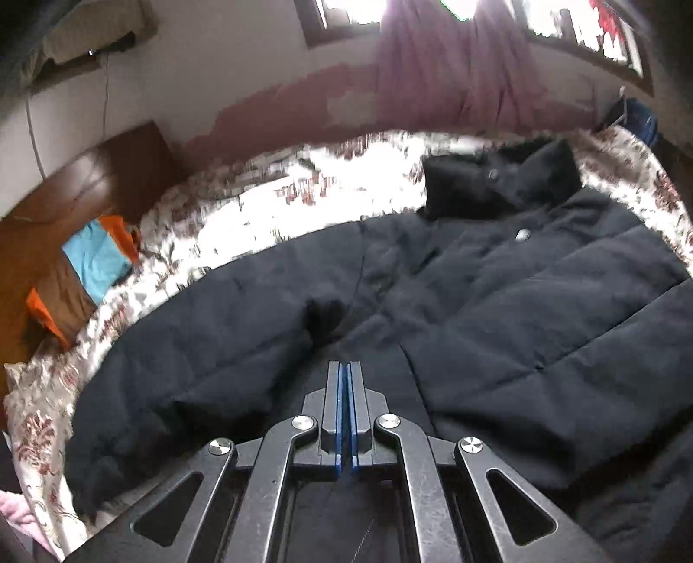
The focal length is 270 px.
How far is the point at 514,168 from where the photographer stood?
277 mm

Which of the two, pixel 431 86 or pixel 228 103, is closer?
pixel 431 86

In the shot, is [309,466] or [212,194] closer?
[309,466]

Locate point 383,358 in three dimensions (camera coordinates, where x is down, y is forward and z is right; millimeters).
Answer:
(46, 203, 33)

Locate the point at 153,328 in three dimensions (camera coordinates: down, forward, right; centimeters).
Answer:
(2.8, 20.4, -17.6)

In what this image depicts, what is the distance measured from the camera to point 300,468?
65 millimetres

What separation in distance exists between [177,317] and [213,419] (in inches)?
3.96

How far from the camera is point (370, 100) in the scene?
2.710 ft

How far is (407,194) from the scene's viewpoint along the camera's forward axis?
1.465ft

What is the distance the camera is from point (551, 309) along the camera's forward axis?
171mm

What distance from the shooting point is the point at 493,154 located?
1.021 feet

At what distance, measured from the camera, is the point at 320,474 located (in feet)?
0.215

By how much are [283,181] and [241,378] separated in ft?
1.471

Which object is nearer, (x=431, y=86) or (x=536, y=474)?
(x=536, y=474)

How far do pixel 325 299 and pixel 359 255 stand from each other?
8.2 centimetres

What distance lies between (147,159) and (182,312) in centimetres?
122.1

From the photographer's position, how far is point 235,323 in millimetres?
200

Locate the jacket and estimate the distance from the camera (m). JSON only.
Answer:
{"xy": [498, 303], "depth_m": 0.201}
